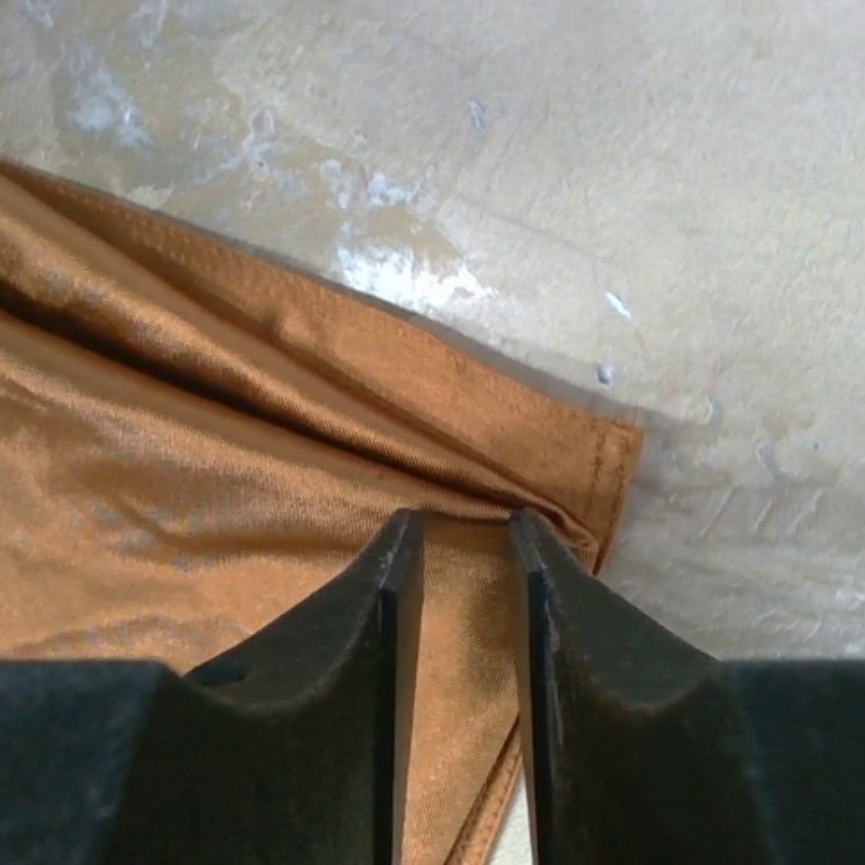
Q1. If the hand keeps moving straight where it points, how far until the fingertips are level with the cloth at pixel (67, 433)?
Options: 0.122 m | 0.063 m | 0.032 m
A1. 0.032 m

Q2. How far to the left or right of where the gripper is pointing is the cloth?
Options: right 0.091 m | left 0.091 m
A2. left 0.091 m

